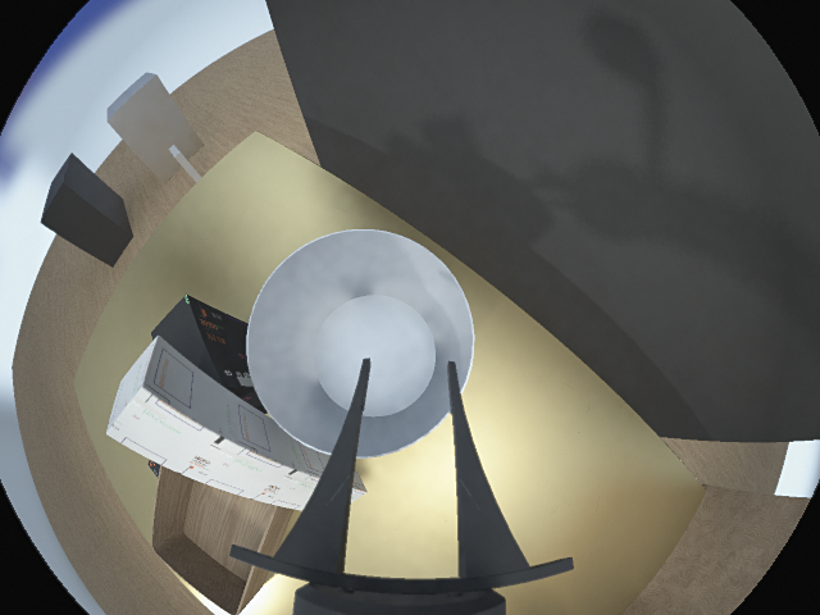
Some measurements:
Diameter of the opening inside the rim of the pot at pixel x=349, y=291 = 150 millimetres
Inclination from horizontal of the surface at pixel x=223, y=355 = 90°
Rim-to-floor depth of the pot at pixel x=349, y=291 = 103 millimetres
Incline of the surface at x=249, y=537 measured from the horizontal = 0°
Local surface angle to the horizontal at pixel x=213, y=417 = 90°
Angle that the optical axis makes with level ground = 74°
